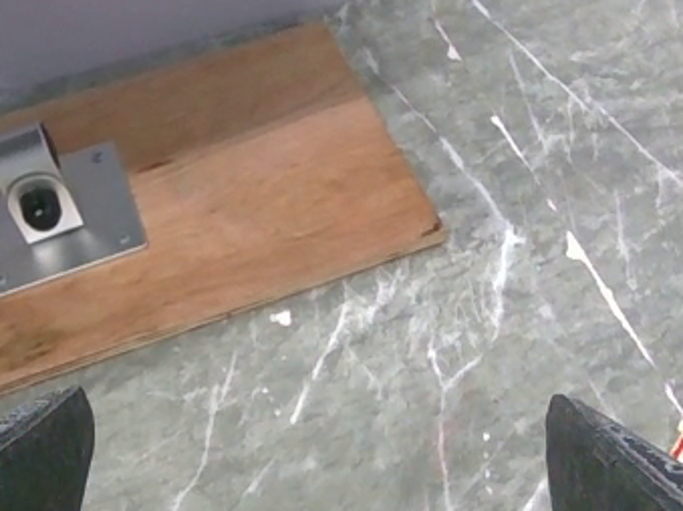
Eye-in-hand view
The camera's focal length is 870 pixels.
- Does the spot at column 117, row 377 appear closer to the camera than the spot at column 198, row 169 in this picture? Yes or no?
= yes
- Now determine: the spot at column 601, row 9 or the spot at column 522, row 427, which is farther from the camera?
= spot at column 601, row 9
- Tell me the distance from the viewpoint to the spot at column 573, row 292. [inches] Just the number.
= 19.7
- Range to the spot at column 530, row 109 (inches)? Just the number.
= 23.5
